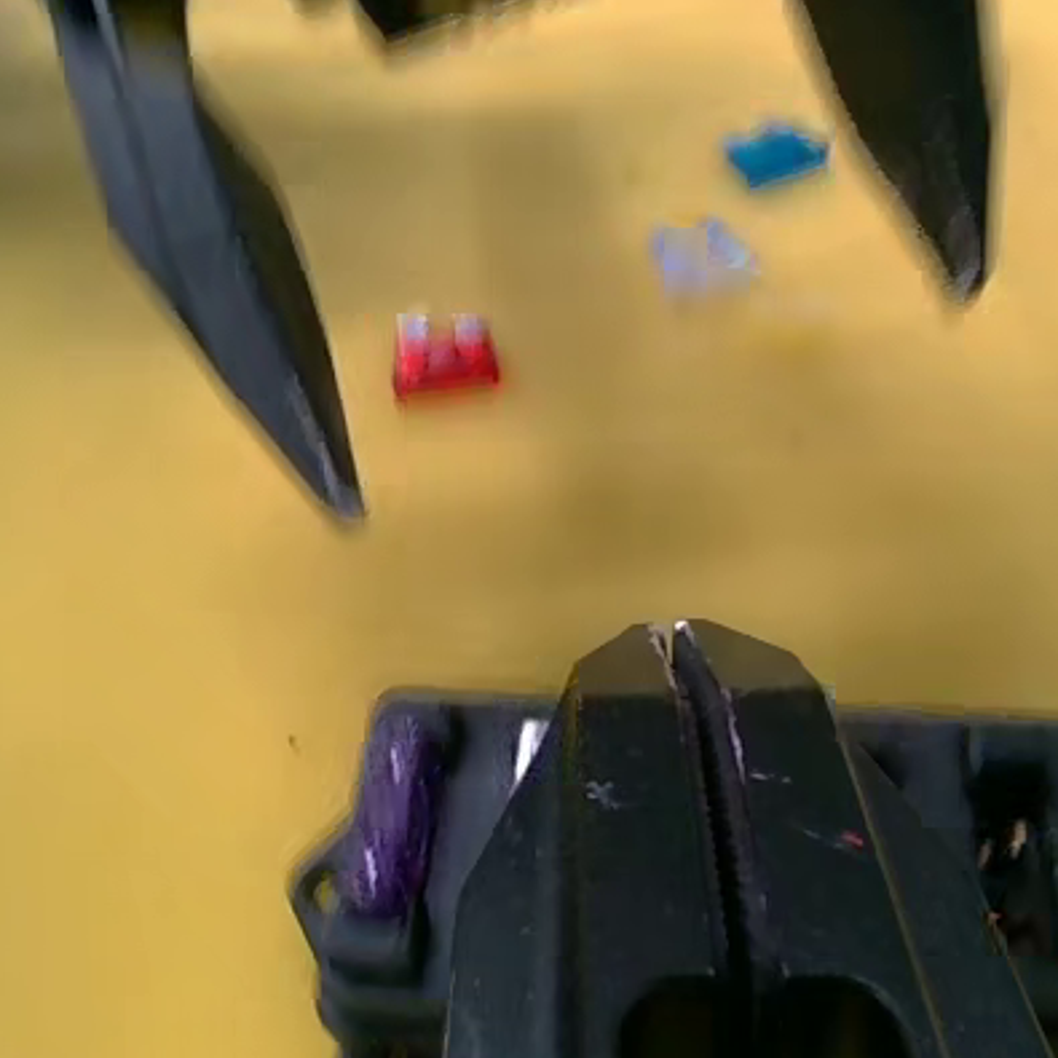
Q1. Work out how long the purple fuse is. I need it in inches. Number only.
A1. 0.9

Q2. How far into the scene is the purple fuse, counting from the camera? I need it in inches. Number only.
A2. 4.1

